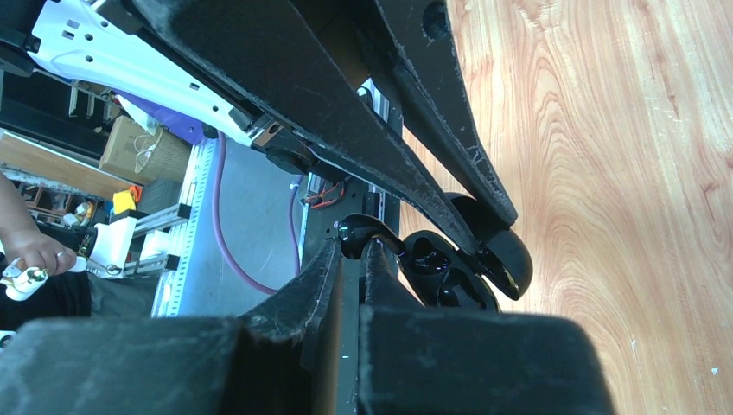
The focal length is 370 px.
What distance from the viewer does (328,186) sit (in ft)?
1.629

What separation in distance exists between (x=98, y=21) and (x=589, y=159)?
1.440 ft

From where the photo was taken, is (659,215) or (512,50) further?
(512,50)

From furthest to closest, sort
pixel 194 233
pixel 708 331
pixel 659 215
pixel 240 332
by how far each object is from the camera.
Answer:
pixel 194 233
pixel 659 215
pixel 708 331
pixel 240 332

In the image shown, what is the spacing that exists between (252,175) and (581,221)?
0.530m

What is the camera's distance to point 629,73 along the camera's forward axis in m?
0.305

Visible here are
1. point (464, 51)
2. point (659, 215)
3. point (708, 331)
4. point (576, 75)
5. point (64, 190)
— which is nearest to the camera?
point (708, 331)

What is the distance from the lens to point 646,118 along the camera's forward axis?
287mm

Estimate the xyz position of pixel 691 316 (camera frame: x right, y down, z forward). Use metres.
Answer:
(0.211, 0.071, 0.236)

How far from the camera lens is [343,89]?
8.9 cm

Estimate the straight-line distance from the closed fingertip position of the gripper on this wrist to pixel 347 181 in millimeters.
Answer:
334

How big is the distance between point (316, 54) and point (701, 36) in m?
0.347

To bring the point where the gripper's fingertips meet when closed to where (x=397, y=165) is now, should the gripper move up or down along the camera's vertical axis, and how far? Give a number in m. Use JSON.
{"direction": "up", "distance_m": 0.029}

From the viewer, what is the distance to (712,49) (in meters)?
0.272

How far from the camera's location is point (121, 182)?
334.6 cm

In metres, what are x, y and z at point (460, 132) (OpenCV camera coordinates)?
(0.029, -0.021, 0.108)

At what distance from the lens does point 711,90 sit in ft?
0.870

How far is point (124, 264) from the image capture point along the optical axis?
89.2cm

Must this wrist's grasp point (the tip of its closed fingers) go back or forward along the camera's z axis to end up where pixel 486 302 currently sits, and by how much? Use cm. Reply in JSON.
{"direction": "back", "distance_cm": 1.8}

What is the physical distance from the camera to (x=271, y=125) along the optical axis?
0.144 m

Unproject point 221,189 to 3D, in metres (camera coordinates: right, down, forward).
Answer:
(-0.277, -0.031, 0.728)

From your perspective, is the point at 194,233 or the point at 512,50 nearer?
the point at 512,50

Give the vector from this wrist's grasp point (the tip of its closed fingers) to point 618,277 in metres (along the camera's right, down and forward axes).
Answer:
(0.192, 0.034, 0.118)

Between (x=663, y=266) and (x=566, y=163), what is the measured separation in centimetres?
10.6

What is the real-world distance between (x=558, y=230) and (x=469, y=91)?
185 millimetres

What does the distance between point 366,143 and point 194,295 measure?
2.209 ft

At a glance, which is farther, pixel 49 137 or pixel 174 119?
pixel 49 137
